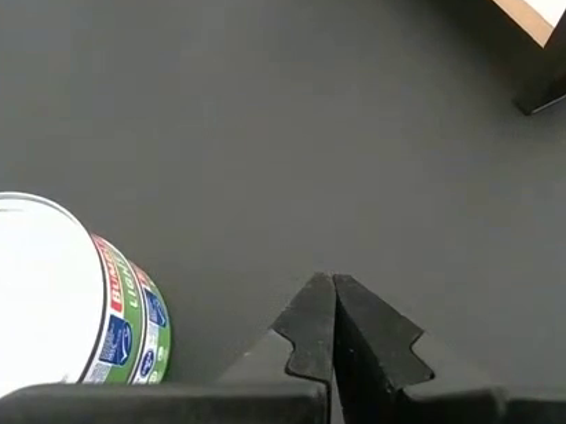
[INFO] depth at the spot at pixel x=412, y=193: 8.0 inches.
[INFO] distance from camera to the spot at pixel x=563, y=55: 7.2 inches.
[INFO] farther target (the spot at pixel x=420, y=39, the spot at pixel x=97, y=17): The spot at pixel x=97, y=17.
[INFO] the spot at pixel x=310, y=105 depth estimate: 9.1 inches.
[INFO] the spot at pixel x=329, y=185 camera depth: 8.3 inches.
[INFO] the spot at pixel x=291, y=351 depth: 2.6 inches.
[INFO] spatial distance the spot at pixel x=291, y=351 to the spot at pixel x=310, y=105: 7.2 inches.
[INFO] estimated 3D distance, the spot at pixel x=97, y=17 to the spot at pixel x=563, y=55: 10.2 inches.
